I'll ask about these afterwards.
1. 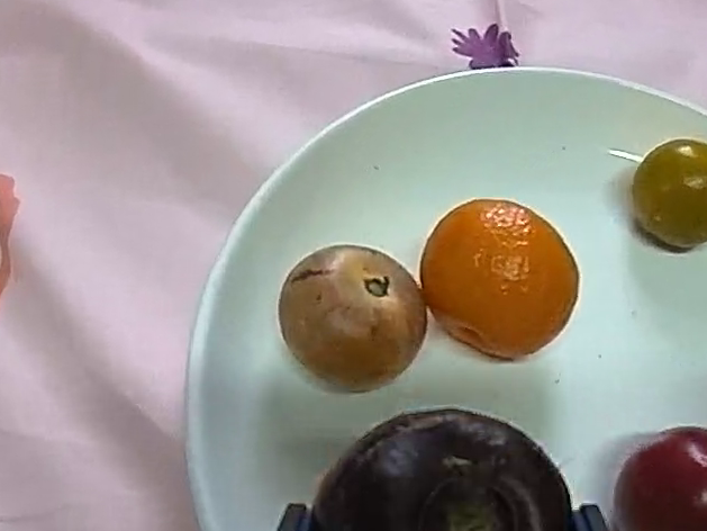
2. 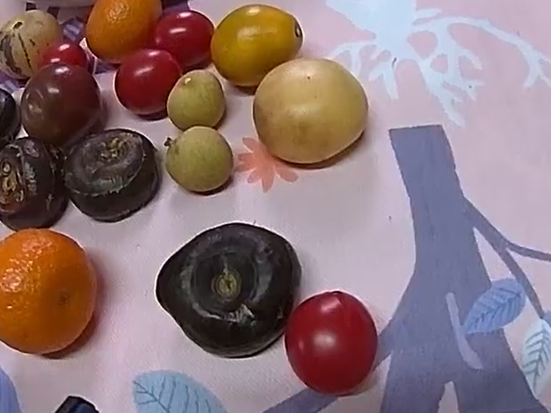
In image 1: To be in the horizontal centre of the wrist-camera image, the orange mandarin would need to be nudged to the left.
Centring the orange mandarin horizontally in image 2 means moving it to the right.
